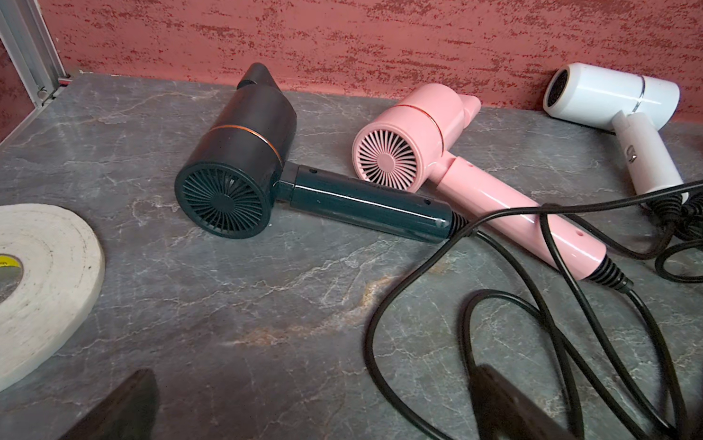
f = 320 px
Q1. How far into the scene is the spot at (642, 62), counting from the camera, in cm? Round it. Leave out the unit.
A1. 48

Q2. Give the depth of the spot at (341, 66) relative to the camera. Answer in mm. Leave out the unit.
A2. 414

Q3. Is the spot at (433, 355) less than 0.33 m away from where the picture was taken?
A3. yes

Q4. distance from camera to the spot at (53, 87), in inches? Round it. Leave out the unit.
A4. 13

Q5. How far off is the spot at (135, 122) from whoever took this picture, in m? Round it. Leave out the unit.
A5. 0.29

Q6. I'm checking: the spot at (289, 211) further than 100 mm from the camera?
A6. yes

